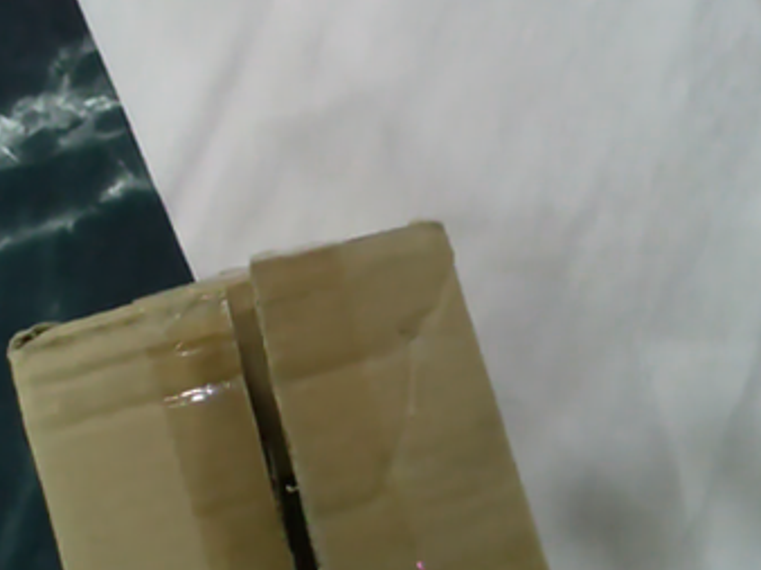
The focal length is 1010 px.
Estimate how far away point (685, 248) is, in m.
0.38
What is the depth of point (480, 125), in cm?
38.5
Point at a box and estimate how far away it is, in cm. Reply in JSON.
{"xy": [282, 379], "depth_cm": 21.4}
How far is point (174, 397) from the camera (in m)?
0.24
